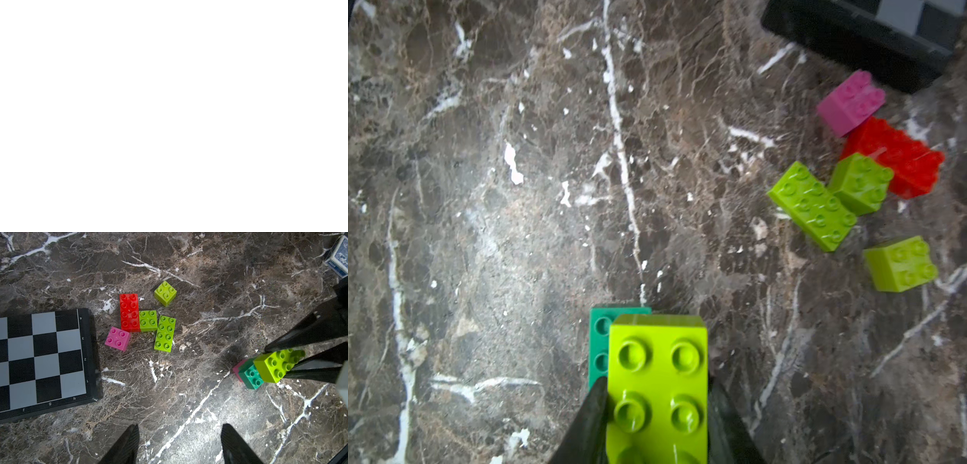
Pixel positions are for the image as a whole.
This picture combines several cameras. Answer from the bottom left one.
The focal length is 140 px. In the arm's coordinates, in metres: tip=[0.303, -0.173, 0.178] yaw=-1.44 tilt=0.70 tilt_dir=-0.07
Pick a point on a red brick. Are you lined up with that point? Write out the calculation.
Red brick: at (129, 312)
Going straight down, the gripper lands at: (163, 401)
Offset right in the image ≈ -0.064 m
Offset up in the image ≈ 0.147 m
Image right, in the arm's axes = (cos(yaw), sin(yaw)) = (cos(-1.44), sin(-1.44)) = (0.130, -0.991)
Image up, in the arm's axes = (-sin(yaw), cos(yaw)) = (0.991, 0.130)
Move = offset right · image right + offset up · image up = -0.064 · (0.130, -0.991) + 0.147 · (0.991, 0.130) = (0.137, 0.083) m
Target = tip + move = (0.303, -0.173) + (0.137, 0.083) = (0.440, -0.090) m
Length of the move = √(0.137² + 0.083²) = 0.160 m
Lined up (within 0.02 m)? 0.160 ≥ 0.02, so no
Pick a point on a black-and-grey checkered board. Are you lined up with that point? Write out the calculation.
Black-and-grey checkered board: at (37, 360)
Going straight down, the gripper lands at: (163, 401)
Offset right in the image ≈ -0.188 m
Offset up in the image ≈ 0.062 m
Image right, in the arm's axes = (cos(yaw), sin(yaw)) = (cos(-1.44), sin(-1.44)) = (0.130, -0.991)
Image up, in the arm's axes = (-sin(yaw), cos(yaw)) = (0.991, 0.130)
Move = offset right · image right + offset up · image up = -0.188 · (0.130, -0.991) + 0.062 · (0.991, 0.130) = (0.037, 0.194) m
Target = tip + move = (0.303, -0.173) + (0.037, 0.194) = (0.340, 0.021) m
Length of the move = √(0.037² + 0.194²) = 0.197 m
Lined up (within 0.02 m)? 0.197 ≥ 0.02, so no
